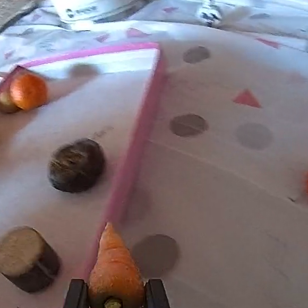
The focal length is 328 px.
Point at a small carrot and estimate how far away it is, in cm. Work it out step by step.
Position in the image: (116, 275)
Opposite edges: (87, 288), (136, 264)
Apparent size = √((136 - 87)² + (288 - 264)²) = 55 px
Real size ≈ 1.9 cm
Depth = focal length × real size / apparent size = 328 × 1.9 / 55 = 11.3 cm
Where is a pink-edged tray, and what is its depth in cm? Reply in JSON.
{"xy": [130, 155], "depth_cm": 22.1}
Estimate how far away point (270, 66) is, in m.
0.280
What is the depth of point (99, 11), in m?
0.432
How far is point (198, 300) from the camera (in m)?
0.174
